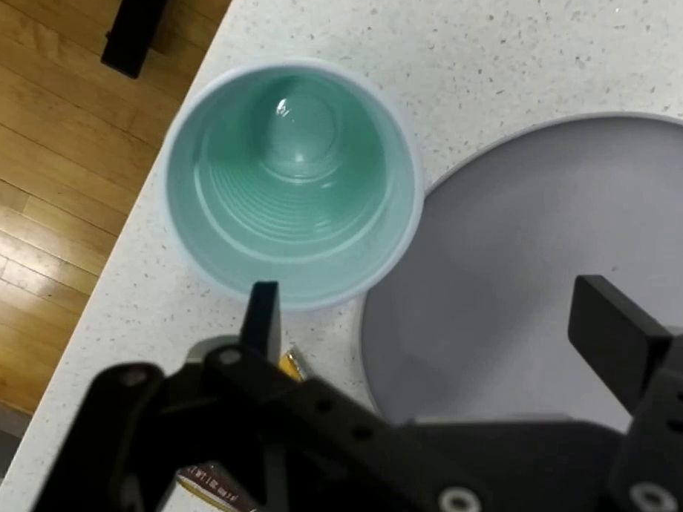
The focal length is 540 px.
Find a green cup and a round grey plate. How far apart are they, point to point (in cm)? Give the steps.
Green cup: at (294, 195), depth ≈ 28.9 cm
Round grey plate: at (621, 197), depth ≈ 31.2 cm
Difference in the image plane ≈ 18.7 cm
Depth difference = 31.2 − 28.9 = 2.3 cm
Distance = √(difference in the image plane² + depth difference²) = √(18.7² + 2.3²) = 18.8 cm
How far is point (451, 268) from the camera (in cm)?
32.7
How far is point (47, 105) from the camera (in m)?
1.132
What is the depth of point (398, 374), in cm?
35.2
